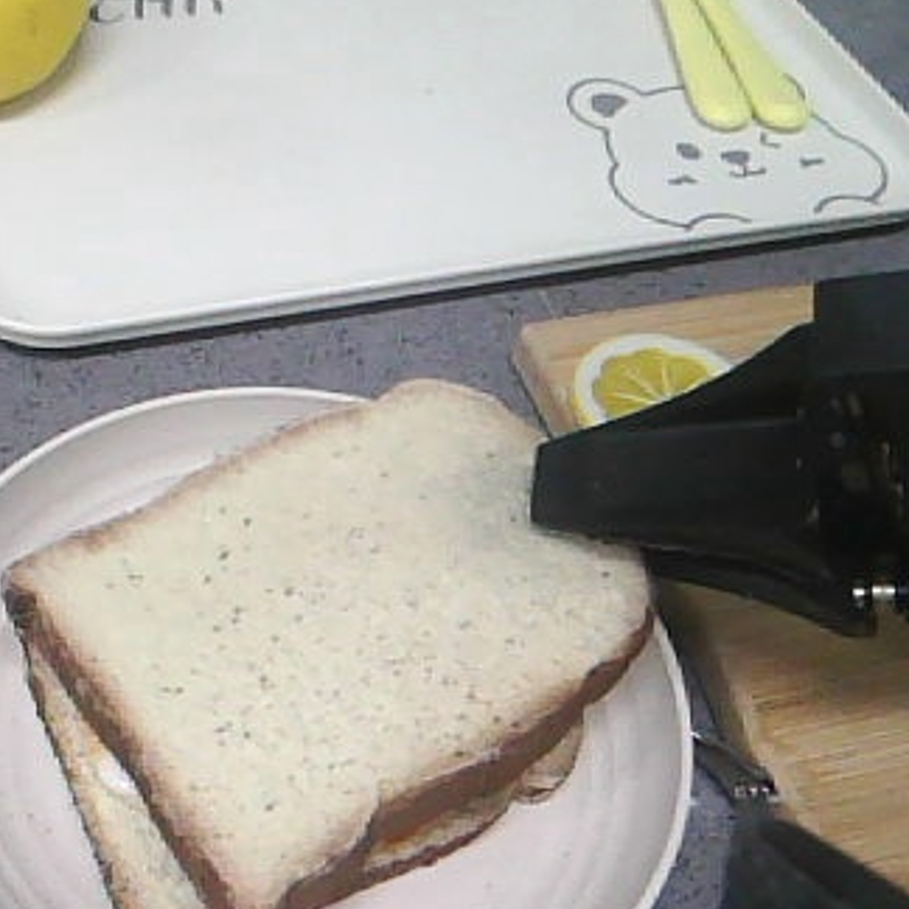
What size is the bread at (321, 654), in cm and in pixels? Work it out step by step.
True size ≈ 11.8 cm
Edge pixels: (122, 767), (540, 532)
Size in pixels = √((540 - 122)² + (767 - 532)²) = 480 px
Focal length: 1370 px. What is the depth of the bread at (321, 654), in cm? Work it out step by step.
Distance = focal length × true size / size in pixels = 1370 × 11.8 / 480 = 33.7 cm
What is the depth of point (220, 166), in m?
0.496
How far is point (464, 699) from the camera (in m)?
0.311
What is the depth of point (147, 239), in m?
0.470
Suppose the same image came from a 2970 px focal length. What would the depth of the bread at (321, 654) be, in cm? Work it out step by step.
Distance = focal length × true size / size in pixels = 2970 × 11.8 / 480 = 73.0 cm
